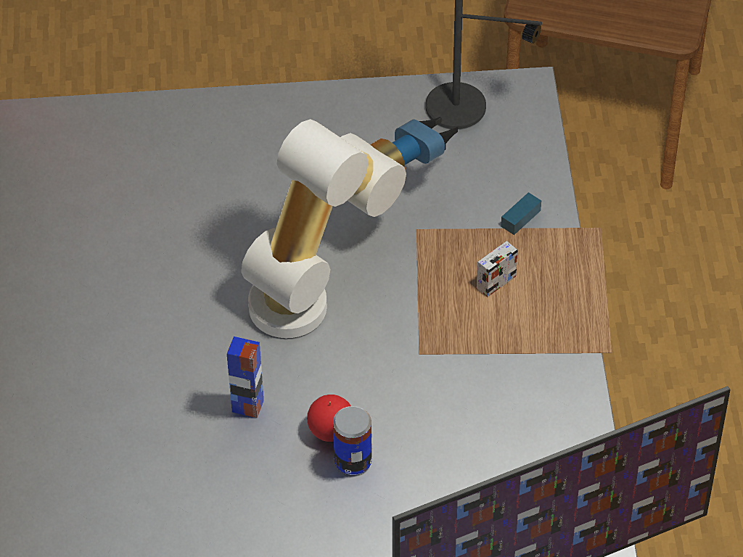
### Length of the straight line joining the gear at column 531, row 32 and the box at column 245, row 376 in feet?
About 2.8 feet.

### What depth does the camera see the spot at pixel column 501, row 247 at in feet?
About 14.3 feet.

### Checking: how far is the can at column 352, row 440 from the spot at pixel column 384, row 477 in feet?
About 0.4 feet.

